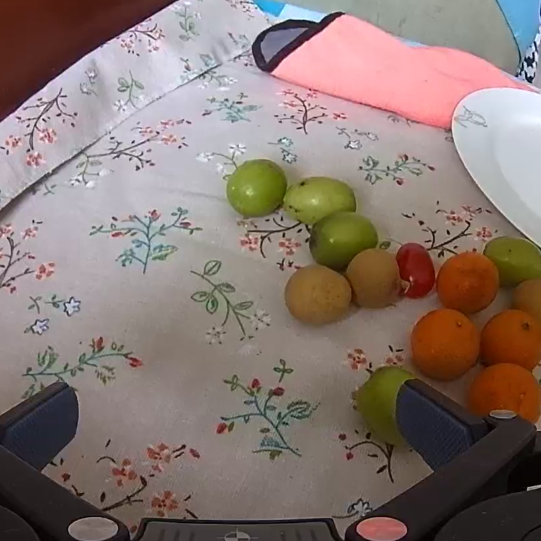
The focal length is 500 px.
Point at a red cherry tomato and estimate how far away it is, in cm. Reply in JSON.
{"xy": [415, 269], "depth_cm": 22.8}
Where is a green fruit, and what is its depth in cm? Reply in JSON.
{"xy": [381, 394], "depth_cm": 18.1}
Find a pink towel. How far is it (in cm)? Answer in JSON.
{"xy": [396, 72], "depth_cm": 34.2}
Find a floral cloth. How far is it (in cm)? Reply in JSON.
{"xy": [132, 287], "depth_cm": 23.8}
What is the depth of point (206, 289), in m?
0.238
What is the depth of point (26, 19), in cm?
27.3
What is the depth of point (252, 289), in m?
0.239
